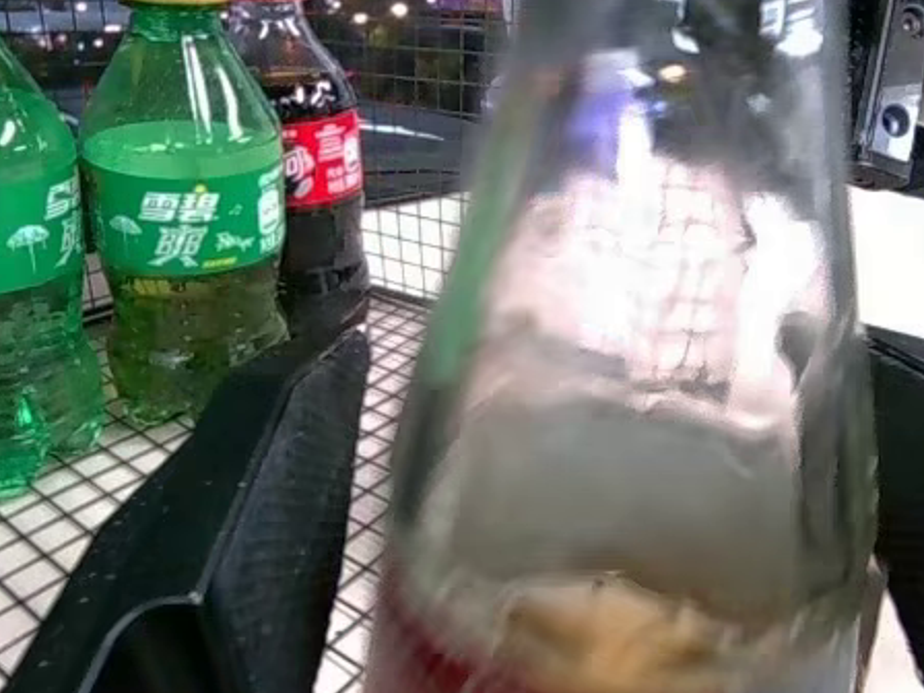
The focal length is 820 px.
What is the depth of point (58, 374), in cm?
25.5
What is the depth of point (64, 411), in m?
0.260
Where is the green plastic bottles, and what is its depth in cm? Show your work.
Position in the image: (178, 190)
Edge pixels: (90, 186), (284, 157)
Span in the image = √((284 - 90)² + (186 - 157)²) = 196 px
Actual span ≈ 6.0 cm
Distance from the camera = focal length × actual span / span in the image = 820 × 6.0 / 196 = 25.1 cm
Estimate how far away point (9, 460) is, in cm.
24.7
